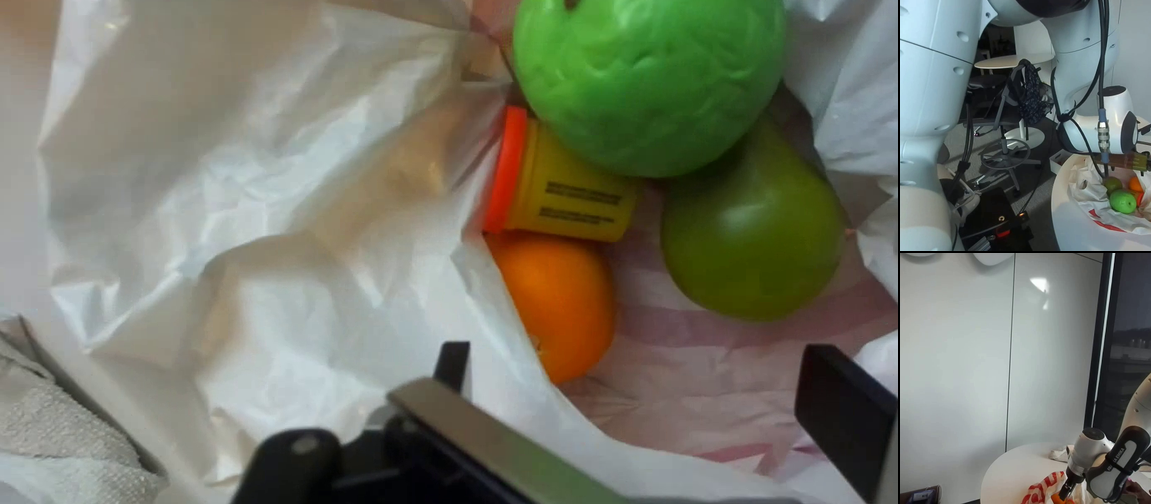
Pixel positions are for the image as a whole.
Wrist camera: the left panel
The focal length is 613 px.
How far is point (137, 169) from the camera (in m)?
0.194
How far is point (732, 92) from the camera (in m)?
0.171
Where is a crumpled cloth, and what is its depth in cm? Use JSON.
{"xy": [59, 450], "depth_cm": 43.8}
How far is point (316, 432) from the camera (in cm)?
10.3
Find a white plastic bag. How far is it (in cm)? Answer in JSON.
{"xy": [302, 268], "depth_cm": 21.1}
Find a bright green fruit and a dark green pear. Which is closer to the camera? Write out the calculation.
Bright green fruit: pixel (653, 67), depth ≈ 16.3 cm
Dark green pear: pixel (753, 233), depth ≈ 21.3 cm
Depths: 16.3 < 21.3
Closer to the camera: bright green fruit
